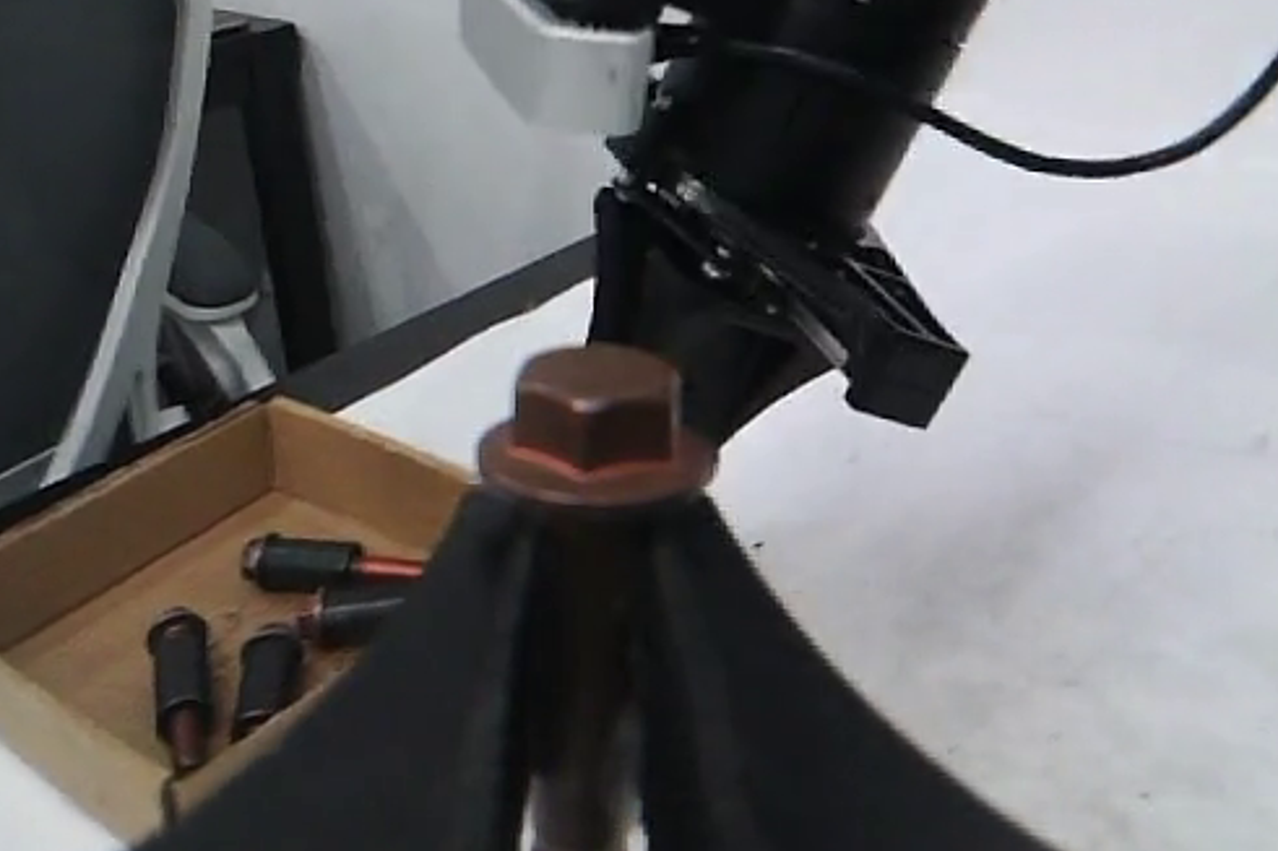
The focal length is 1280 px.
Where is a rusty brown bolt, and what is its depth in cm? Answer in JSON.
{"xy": [592, 438], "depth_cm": 10.1}
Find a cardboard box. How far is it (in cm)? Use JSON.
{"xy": [32, 628], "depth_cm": 47.0}
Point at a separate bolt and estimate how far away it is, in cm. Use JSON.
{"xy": [183, 675], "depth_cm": 41.5}
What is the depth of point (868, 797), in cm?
7.0
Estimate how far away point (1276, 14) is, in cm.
73.0
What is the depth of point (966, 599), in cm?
43.6
